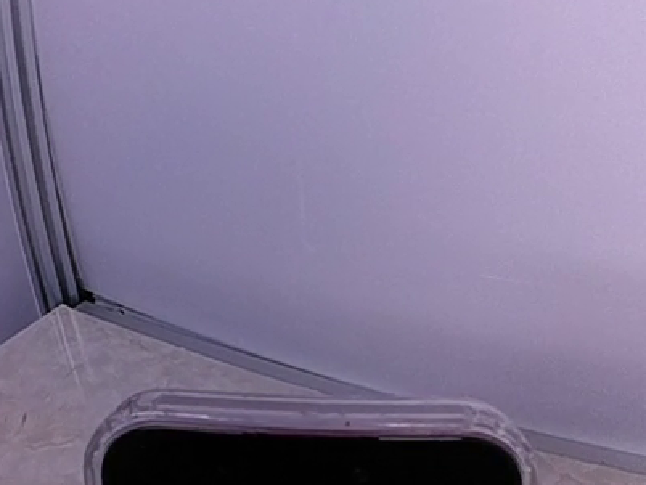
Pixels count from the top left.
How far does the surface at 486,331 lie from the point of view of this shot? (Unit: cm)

about 32.6 cm

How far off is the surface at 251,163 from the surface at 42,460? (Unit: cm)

about 22.5 cm

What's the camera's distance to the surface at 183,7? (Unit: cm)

about 32.7 cm

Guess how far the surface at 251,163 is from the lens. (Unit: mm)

about 352 mm

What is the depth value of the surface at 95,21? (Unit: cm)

about 36.1 cm

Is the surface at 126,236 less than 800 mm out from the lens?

yes

